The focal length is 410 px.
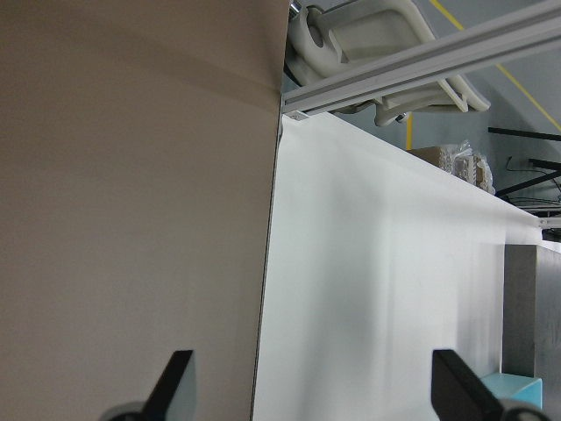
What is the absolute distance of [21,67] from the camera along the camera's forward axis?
1.220ft

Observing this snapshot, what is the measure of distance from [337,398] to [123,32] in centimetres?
57.5

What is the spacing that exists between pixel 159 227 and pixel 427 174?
643 millimetres

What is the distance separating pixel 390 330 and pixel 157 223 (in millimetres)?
485

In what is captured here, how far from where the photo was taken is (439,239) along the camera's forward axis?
0.886 metres

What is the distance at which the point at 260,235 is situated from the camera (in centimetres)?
54.0

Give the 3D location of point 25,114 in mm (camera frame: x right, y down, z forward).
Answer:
(-234, -86, 369)

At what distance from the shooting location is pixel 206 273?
1.565 ft

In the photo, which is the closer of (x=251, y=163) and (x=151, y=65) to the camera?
(x=151, y=65)

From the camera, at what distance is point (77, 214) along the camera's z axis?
0.389 m

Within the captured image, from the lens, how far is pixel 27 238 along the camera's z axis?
14.02 inches

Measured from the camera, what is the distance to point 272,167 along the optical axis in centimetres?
56.7

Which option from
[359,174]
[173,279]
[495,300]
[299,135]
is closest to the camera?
[173,279]

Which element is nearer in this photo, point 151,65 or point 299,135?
point 151,65

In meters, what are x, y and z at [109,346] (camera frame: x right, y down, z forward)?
(-0.166, 0.132, 0.389)

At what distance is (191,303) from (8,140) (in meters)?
0.241

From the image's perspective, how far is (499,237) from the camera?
109.0 centimetres

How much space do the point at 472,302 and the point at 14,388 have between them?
90.5 cm

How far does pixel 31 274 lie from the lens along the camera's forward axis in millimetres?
353

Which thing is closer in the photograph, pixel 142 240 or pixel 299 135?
pixel 142 240

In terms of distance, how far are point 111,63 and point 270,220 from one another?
0.882 ft

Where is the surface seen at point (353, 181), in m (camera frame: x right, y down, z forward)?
(0.126, -0.049, 0.707)

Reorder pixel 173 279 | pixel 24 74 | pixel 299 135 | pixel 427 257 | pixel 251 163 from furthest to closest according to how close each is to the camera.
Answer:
pixel 427 257
pixel 299 135
pixel 251 163
pixel 173 279
pixel 24 74
